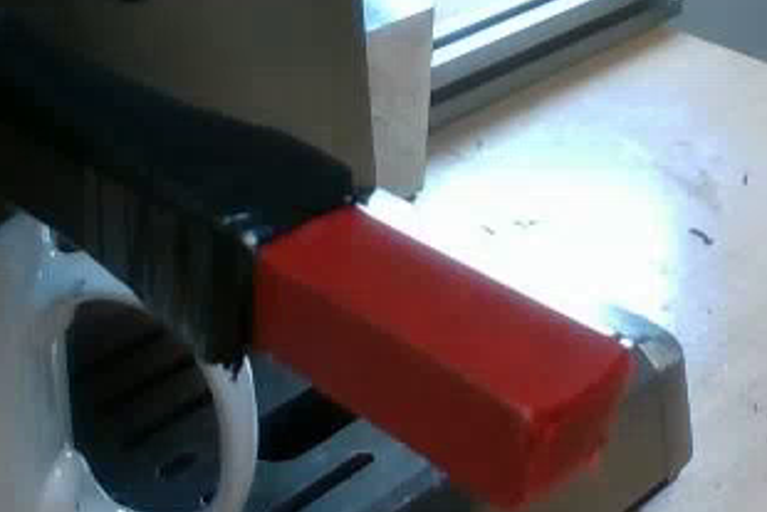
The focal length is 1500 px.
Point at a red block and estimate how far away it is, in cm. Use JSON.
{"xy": [498, 389], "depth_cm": 17.2}
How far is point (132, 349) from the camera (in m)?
0.41
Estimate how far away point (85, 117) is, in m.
0.21
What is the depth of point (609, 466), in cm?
41.7
